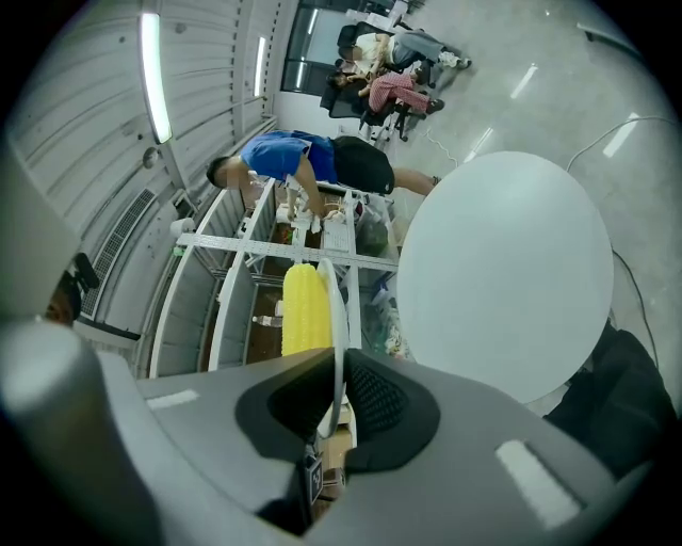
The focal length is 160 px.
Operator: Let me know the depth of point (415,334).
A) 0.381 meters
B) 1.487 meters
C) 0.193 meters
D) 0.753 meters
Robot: A
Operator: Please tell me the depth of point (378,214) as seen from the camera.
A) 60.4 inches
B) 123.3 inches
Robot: A
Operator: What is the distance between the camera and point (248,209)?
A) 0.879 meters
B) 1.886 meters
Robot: B
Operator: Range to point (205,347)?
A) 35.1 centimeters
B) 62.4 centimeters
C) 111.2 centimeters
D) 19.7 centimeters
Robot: C
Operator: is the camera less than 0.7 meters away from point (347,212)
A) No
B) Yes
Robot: A
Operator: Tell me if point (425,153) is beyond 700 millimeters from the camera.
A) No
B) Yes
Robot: B
